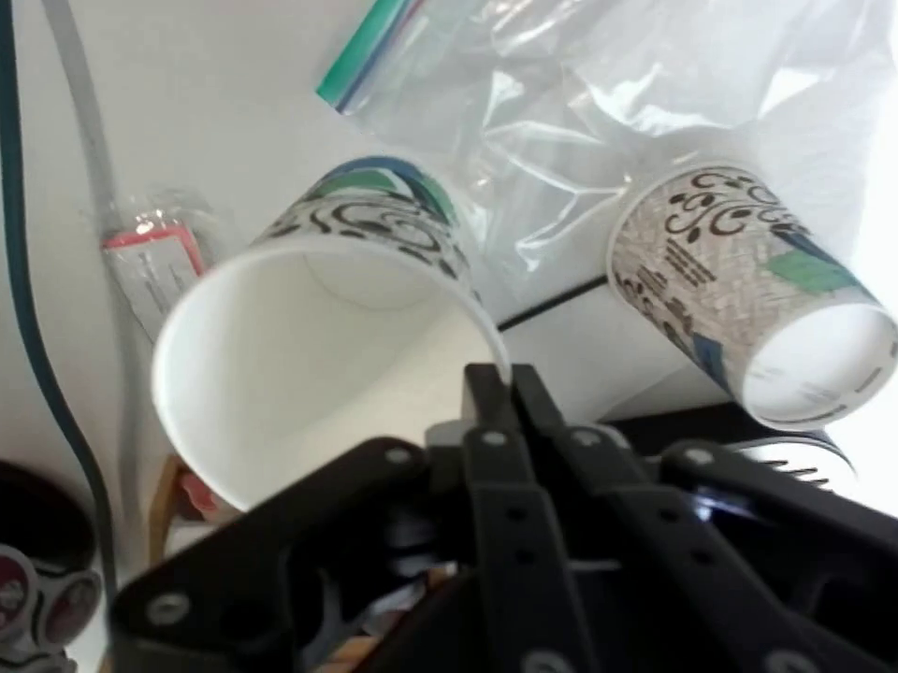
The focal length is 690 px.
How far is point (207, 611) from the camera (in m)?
0.085
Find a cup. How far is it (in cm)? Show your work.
Pixel: (719, 267)
Edge pixels: (644, 191), (856, 408)
Size in the image = sqrt((856 - 644)^2 + (408 - 191)^2) = 303 px
True size: about 13.0 cm
Distance from the camera = focal length * true size / size in the image = 690 * 13.0 / 303 = 29.6 cm
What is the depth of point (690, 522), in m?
0.095
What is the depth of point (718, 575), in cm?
8.4
